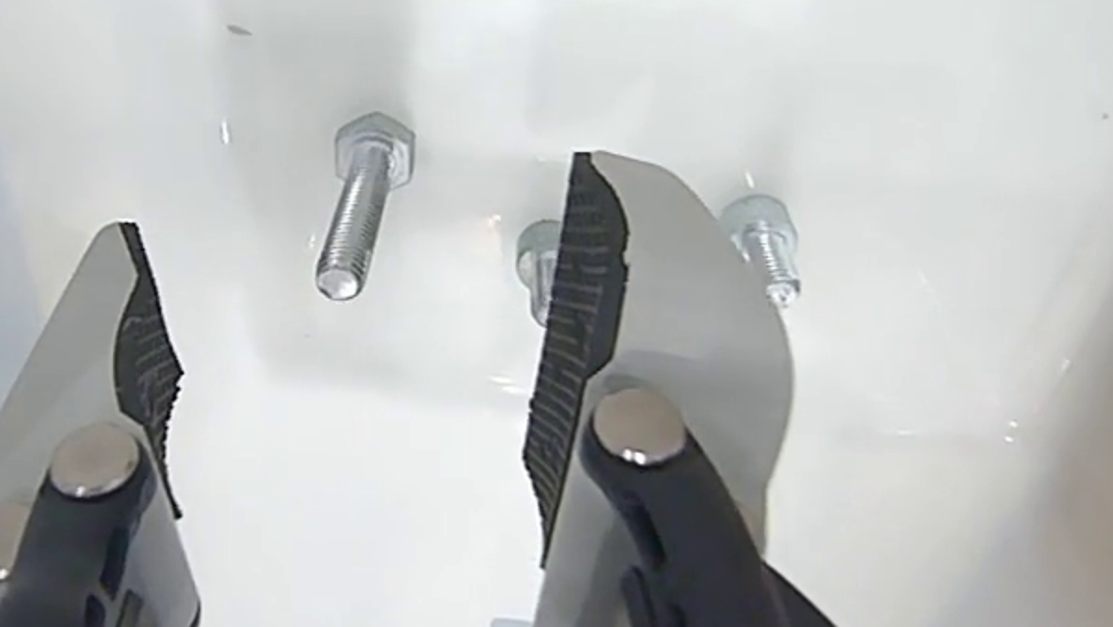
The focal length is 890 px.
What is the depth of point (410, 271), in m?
0.182
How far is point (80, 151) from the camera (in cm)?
17.1
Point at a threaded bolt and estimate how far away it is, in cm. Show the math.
Location: (761, 227)
Endpoints: (741, 199), (800, 286)
Size in the image = sqrt((800 - 741)^2 + (286 - 199)^2) = 105 px
Real size ≈ 1.9 cm
Distance from the camera = focal length * real size / size in the image = 890 * 1.9 / 105 = 16.1 cm
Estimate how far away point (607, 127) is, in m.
0.157
